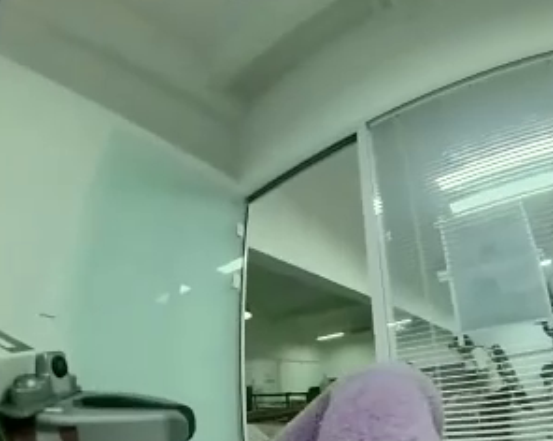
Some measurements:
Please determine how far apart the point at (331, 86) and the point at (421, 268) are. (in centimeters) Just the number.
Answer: 135.8
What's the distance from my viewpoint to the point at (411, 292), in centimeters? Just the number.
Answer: 88.5
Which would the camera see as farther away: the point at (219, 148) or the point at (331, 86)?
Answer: point at (219, 148)
